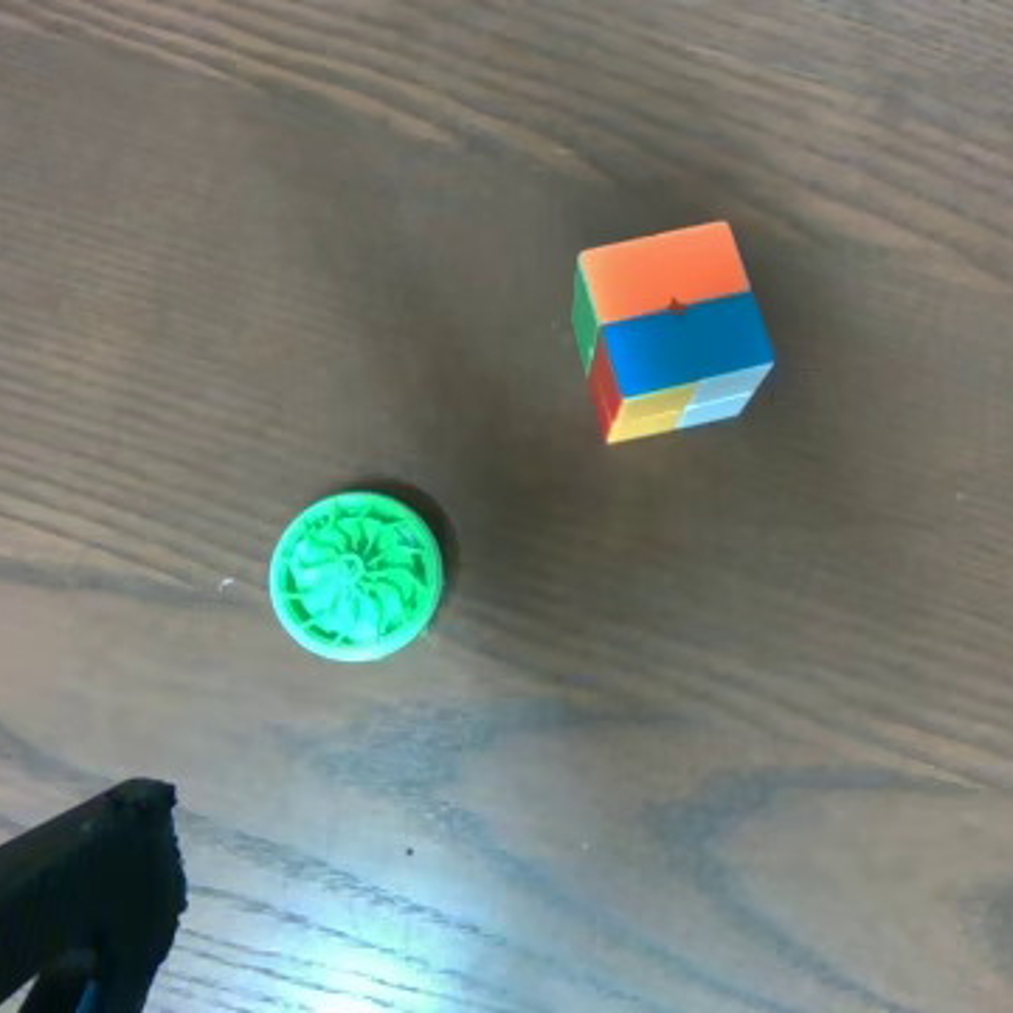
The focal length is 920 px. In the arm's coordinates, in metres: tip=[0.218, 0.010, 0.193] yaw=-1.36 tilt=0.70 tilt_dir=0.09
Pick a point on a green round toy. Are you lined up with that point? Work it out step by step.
Green round toy: pixel (355, 581)
Where the gripper would land, going straight down: (534, 759)
Gap right in the image ~ -0.056 m
Gap up in the image ~ 0.053 m
Image right, in the arm's axes = (cos(yaw), sin(yaw)) = (cos(-1.36), sin(-1.36)) = (0.209, -0.978)
Image up, in the arm's axes = (-sin(yaw), cos(yaw)) = (0.978, 0.209)
Move = gap right * image right + gap up * image up = -0.056 * (0.209, -0.978) + 0.053 * (0.978, 0.209) = (0.040, 0.066) m
New position = tip + move = (0.218, 0.010) + (0.040, 0.066) = (0.258, 0.076) m
Distance to move = sqrt(0.040**2 + 0.066**2) = 0.077 m
Lined up (within 0.02 m)? 0.077 >= 0.02, so no
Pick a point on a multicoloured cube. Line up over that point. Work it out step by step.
Multicoloured cube: pixel (673, 347)
Where the gripper would land, going straight down: (534, 759)
Gap right in the image ~ 0.037 m
Gap up in the image ~ 0.121 m
Image right, in the arm's axes = (cos(yaw), sin(yaw)) = (cos(-1.36), sin(-1.36)) = (0.209, -0.978)
Image up, in the arm's axes = (-sin(yaw), cos(yaw)) = (0.978, 0.209)
Move = gap right * image right + gap up * image up = 0.037 * (0.209, -0.978) + 0.121 * (0.978, 0.209) = (0.126, -0.011) m
New position = tip + move = (0.218, 0.010) + (0.126, -0.011) = (0.344, -0.001) m
Distance to move = sqrt(0.126**2 + (-0.011)**2) = 0.126 m
Lined up before moving (within 0.02 m)? 0.126 >= 0.02, so no
